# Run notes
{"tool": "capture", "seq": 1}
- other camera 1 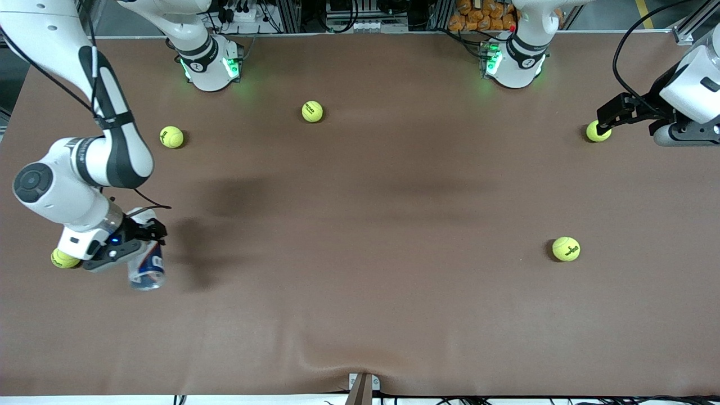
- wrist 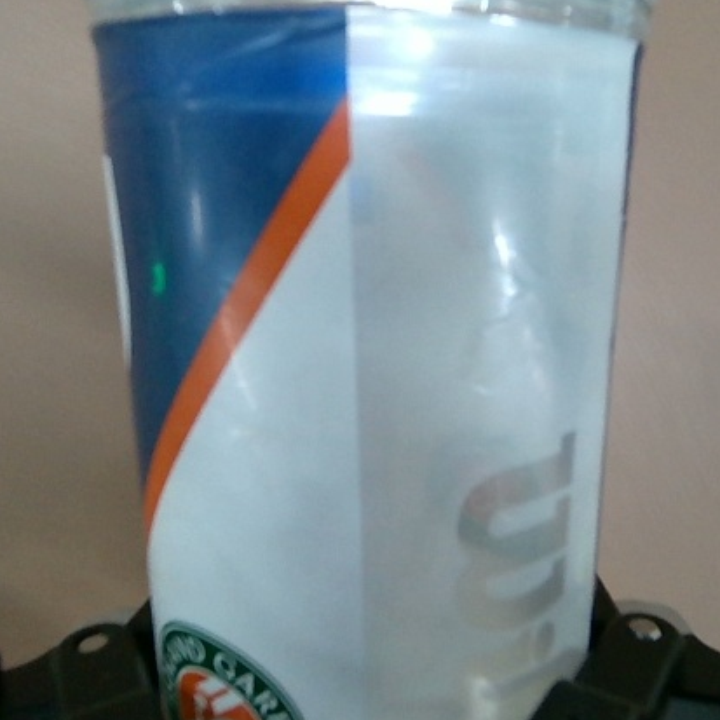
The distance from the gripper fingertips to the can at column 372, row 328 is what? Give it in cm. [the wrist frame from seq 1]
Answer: 9.4 cm
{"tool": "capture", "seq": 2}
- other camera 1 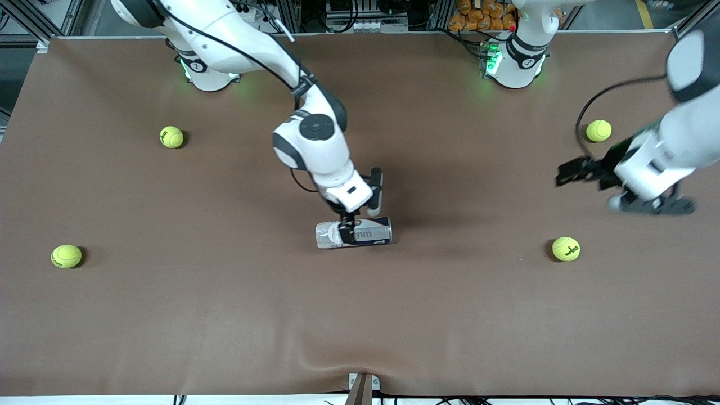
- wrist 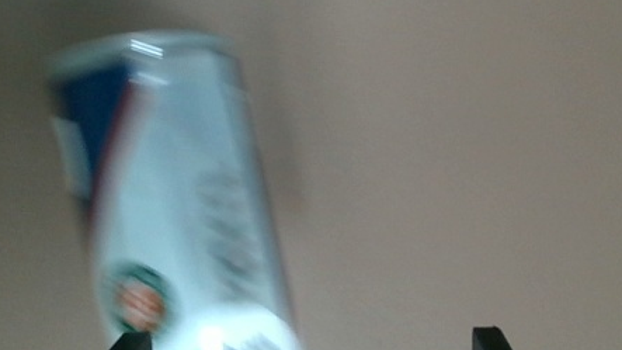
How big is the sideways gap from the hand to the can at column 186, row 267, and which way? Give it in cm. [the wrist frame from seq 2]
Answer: 4.6 cm to the left
